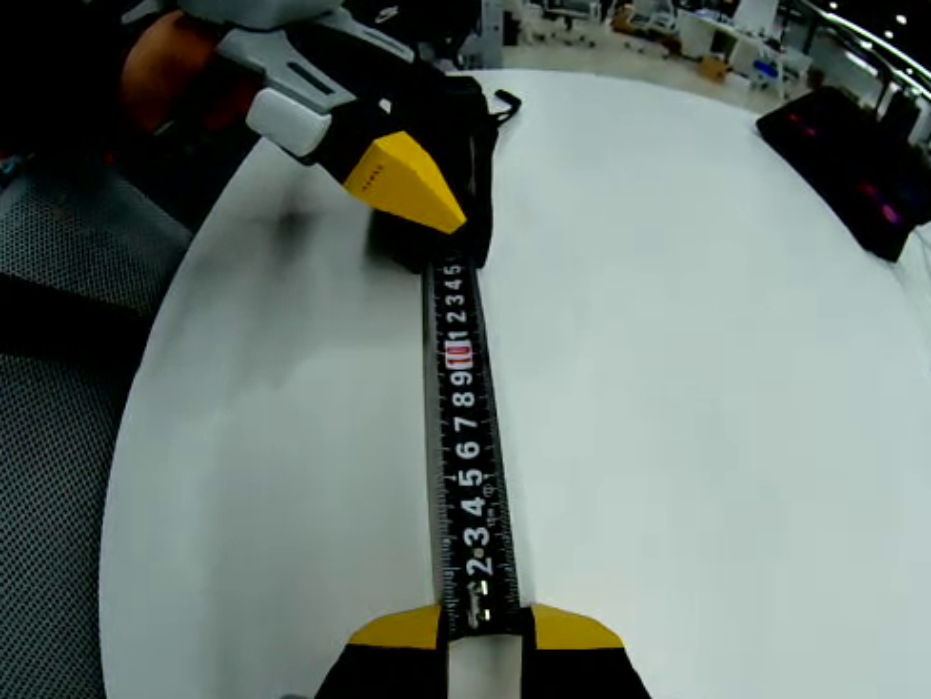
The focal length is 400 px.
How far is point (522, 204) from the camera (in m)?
0.22
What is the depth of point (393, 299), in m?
0.19
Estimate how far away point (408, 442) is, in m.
0.15
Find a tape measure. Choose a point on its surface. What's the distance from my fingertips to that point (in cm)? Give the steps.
Where the fingertips would meet: at (498, 592), depth ≈ 12.5 cm
Tape measure: at (478, 587), depth ≈ 10.9 cm
Forward = object depth − fingertip depth = 10.9 − 12.5 = -1.6 cm
Right of the fingertips ≈ -0.6 cm
Down from the fingertips ≈ -1.0 cm
Total distance = √(forward² + right² + down²) = √((-1.6)² + (-0.6)² + (-1.0)²) = 2.0 cm
